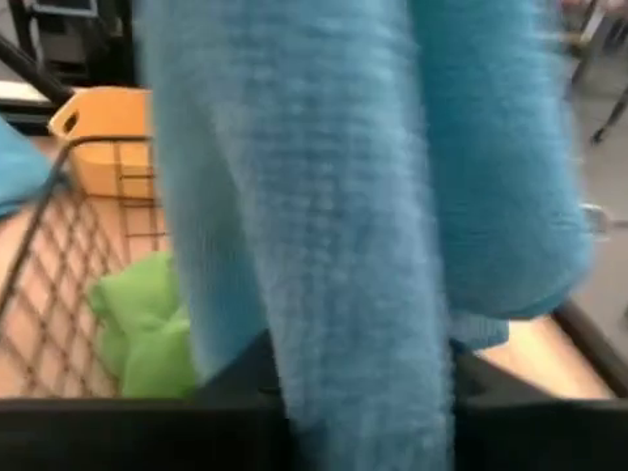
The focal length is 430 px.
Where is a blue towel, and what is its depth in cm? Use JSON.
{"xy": [365, 196], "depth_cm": 6.3}
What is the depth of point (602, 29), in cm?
281.1
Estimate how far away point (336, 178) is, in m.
0.06
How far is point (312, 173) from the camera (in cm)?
6.3
